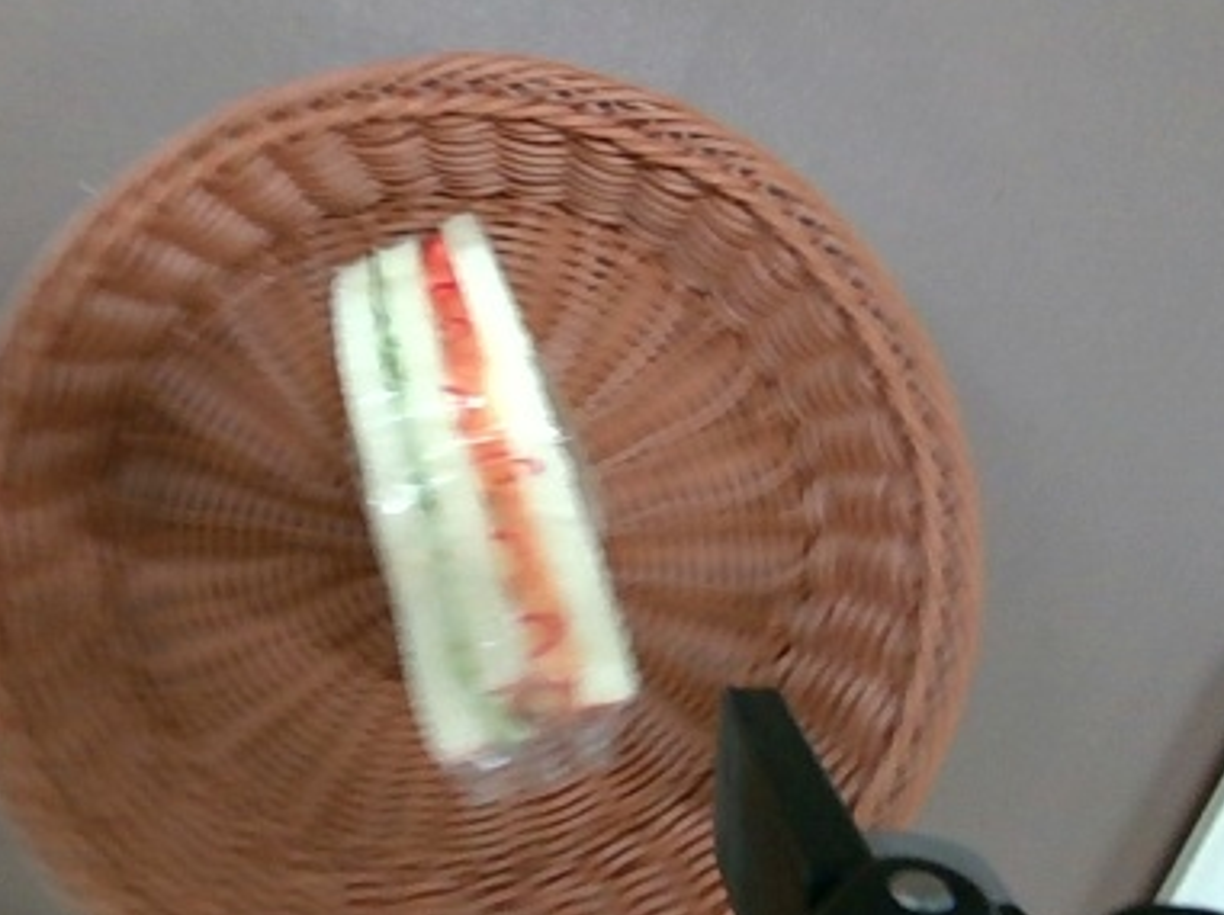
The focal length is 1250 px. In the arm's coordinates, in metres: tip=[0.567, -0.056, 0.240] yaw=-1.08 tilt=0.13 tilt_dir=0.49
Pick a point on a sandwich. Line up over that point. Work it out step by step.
Sandwich: at (477, 486)
Going straight down, the gripper lands at: (400, 497)
Offset right in the image: about 0.019 m
Offset up in the image: about 0.004 m
Image right, in the arm's axes = (cos(yaw), sin(yaw)) = (cos(-1.08), sin(-1.08)) = (0.471, -0.882)
Image up, in the arm's axes = (-sin(yaw), cos(yaw)) = (0.882, 0.471)
Move = offset right * image right + offset up * image up = 0.019 * (0.471, -0.882) + 0.004 * (0.882, 0.471) = (0.012, -0.015) m
Target = tip + move = (0.567, -0.056) + (0.012, -0.015) = (0.579, -0.071) m
Length of the move = sqrt(0.012^2 + (-0.015)^2) = 0.019 m
Lined up already (within 0.02 m)? 0.019 < 0.02, so yes
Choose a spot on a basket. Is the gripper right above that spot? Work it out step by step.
Basket: at (155, 486)
Going straight down, the gripper lands at: (400, 497)
Offset right in the image: about -0.080 m
Offset up in the image: about -0.012 m
Image right, in the arm's axes = (cos(yaw), sin(yaw)) = (cos(-1.08), sin(-1.08)) = (0.471, -0.882)
Image up, in the arm's axes = (-sin(yaw), cos(yaw)) = (0.882, 0.471)
Move = offset right * image right + offset up * image up = -0.080 * (0.471, -0.882) + (-0.012) * (0.882, 0.471) = (-0.048, 0.065) m
Target = tip + move = (0.567, -0.056) + (-0.048, 0.065) = (0.519, 0.009) m
Length of the move = sqrt((-0.048)^2 + 0.065^2) = 0.081 m
Lined up (within 0.02 m)? 0.081 >= 0.02, so no
